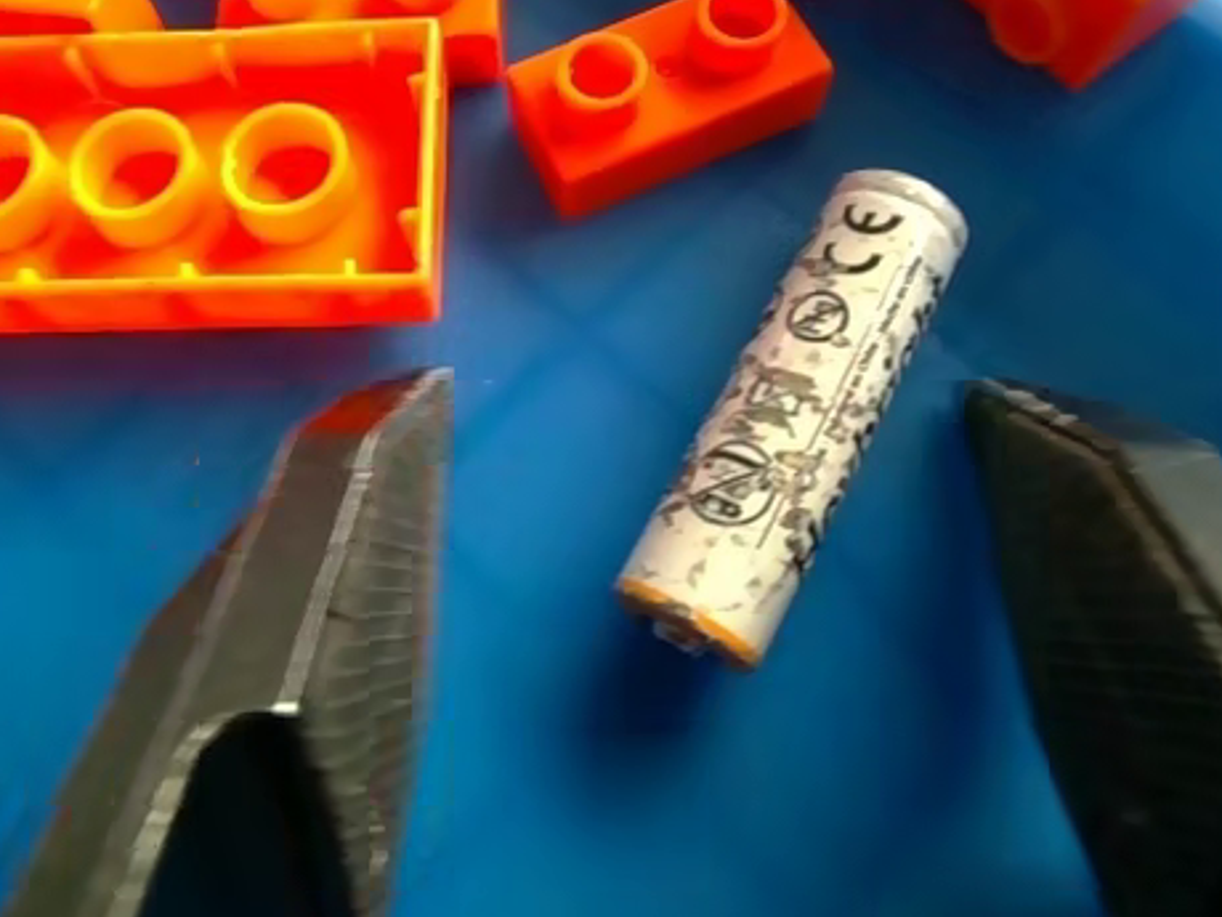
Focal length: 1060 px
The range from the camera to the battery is 4 inches.
